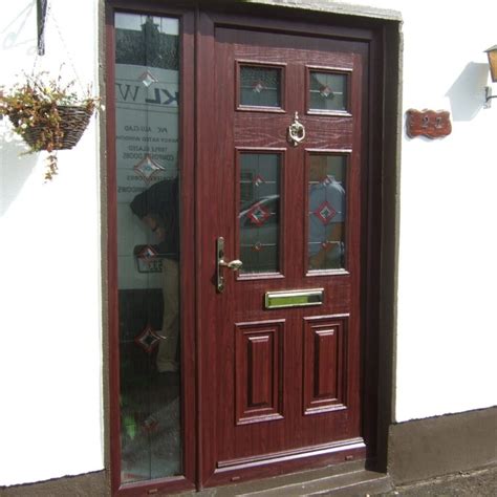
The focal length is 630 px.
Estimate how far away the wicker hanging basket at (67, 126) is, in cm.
270.1
